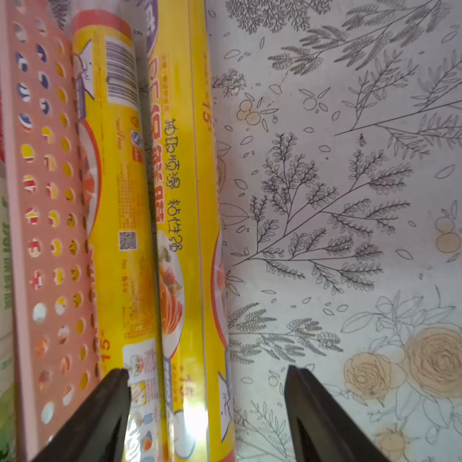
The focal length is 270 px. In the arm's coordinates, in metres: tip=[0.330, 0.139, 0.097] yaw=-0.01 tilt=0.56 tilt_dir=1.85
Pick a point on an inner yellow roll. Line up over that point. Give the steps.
Inner yellow roll: pixel (113, 186)
Where the gripper would land: (225, 338)
Gap right in the picture ≈ -0.067 m
Gap up in the picture ≈ 0.083 m
Picture right, in the arm's axes = (cos(yaw), sin(yaw)) = (cos(-0.01), sin(-0.01)) = (1.000, -0.010)
Picture up, in the arm's axes = (-sin(yaw), cos(yaw)) = (0.010, 1.000)
Move = gap right × picture right + gap up × picture up = -0.067 × (1.000, -0.010) + 0.083 × (0.010, 1.000) = (-0.066, 0.084) m
Target = tip + move = (0.330, 0.139) + (-0.066, 0.084) = (0.264, 0.223) m
Length of the move = √((-0.066)² + 0.084²) = 0.107 m
Already lined up (within 0.02 m)? 0.107 ≥ 0.02, so no
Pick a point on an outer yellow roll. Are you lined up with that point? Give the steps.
Outer yellow roll: pixel (186, 208)
Where the gripper would land: (225, 338)
Gap right in the picture ≈ -0.021 m
Gap up in the picture ≈ 0.070 m
Picture right, in the arm's axes = (cos(yaw), sin(yaw)) = (cos(-0.01), sin(-0.01)) = (1.000, -0.010)
Picture up, in the arm's axes = (-sin(yaw), cos(yaw)) = (0.010, 1.000)
Move = gap right × picture right + gap up × picture up = -0.021 × (1.000, -0.010) + 0.070 × (0.010, 1.000) = (-0.020, 0.070) m
Target = tip + move = (0.330, 0.139) + (-0.020, 0.070) = (0.310, 0.209) m
Length of the move = √((-0.020)² + 0.070²) = 0.073 m
Lined up (within 0.02 m)? 0.073 ≥ 0.02, so no
